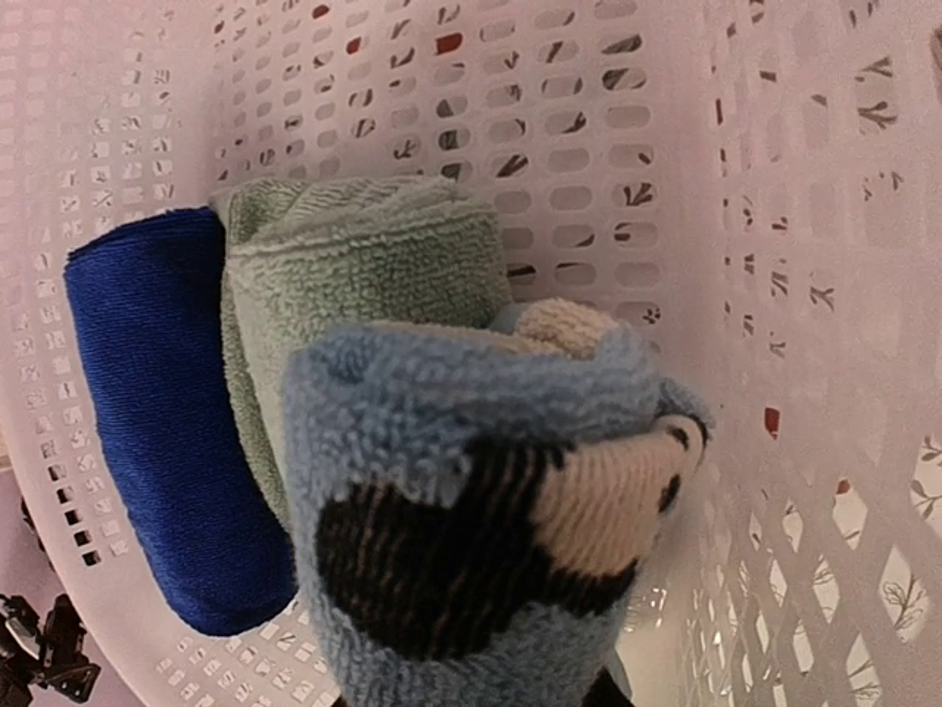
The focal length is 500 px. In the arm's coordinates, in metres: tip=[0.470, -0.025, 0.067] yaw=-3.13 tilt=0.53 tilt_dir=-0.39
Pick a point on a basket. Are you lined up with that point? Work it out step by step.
Basket: pixel (711, 170)
Where the gripper would land: (571, 485)
Offset right in the image: about 0.034 m
Offset up in the image: about 0.088 m
Image right, in the arm's axes = (cos(yaw), sin(yaw)) = (cos(-3.13), sin(-3.13)) = (-1.000, -0.012)
Image up, in the arm's axes = (-sin(yaw), cos(yaw)) = (0.012, -1.000)
Move = offset right * image right + offset up * image up = 0.034 * (-1.000, -0.012) + 0.088 * (0.012, -1.000) = (-0.033, -0.088) m
Target = tip + move = (0.470, -0.025) + (-0.033, -0.088) = (0.437, -0.113) m
Distance to move = sqrt((-0.033)^2 + (-0.088)^2) = 0.094 m
Lined up (within 0.02 m)? 0.094 >= 0.02, so no
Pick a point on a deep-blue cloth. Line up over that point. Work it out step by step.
Deep-blue cloth: pixel (142, 286)
Where the gripper would land: (571, 485)
Offset right in the image: about -0.116 m
Offset up in the image: about 0.064 m
Image right, in the arm's axes = (cos(yaw), sin(yaw)) = (cos(-3.13), sin(-3.13)) = (-1.000, -0.012)
Image up, in the arm's axes = (-sin(yaw), cos(yaw)) = (0.012, -1.000)
Move = offset right * image right + offset up * image up = -0.116 * (-1.000, -0.012) + 0.064 * (0.012, -1.000) = (0.117, -0.063) m
Target = tip + move = (0.470, -0.025) + (0.117, -0.063) = (0.587, -0.088) m
Distance to move = sqrt(0.117^2 + (-0.063)^2) = 0.133 m
Lined up before moving (within 0.02 m)? 0.133 >= 0.02, so no
